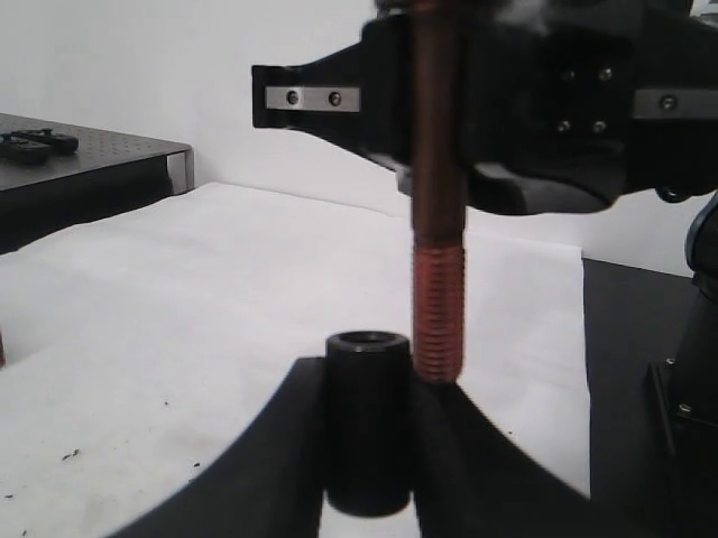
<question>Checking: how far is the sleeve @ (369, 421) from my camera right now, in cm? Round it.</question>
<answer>10cm</answer>
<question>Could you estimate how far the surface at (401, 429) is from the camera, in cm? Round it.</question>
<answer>10cm</answer>
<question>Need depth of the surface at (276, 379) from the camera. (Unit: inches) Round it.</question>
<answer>17in</answer>
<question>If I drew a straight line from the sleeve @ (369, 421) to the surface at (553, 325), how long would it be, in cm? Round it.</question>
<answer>48cm</answer>
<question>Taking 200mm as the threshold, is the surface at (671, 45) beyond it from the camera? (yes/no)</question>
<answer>no</answer>
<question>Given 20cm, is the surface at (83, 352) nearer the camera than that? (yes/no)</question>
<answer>no</answer>
